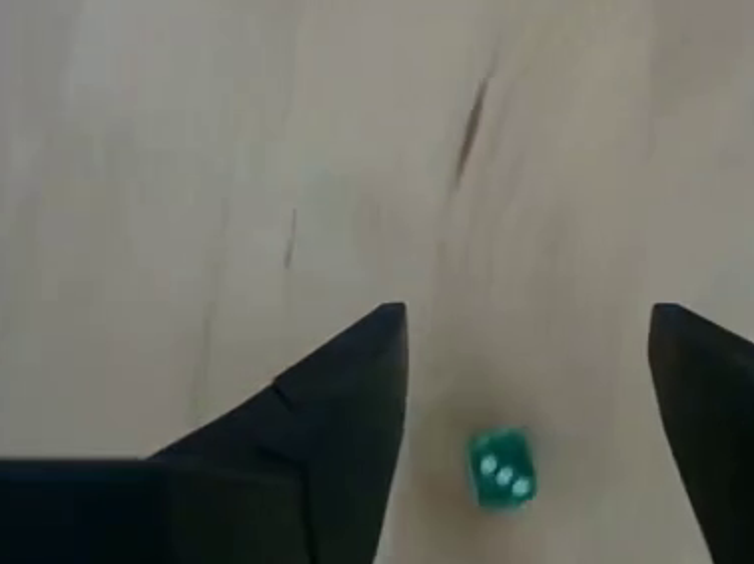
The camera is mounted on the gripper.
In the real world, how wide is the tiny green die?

Around 1.6cm, I'd say.

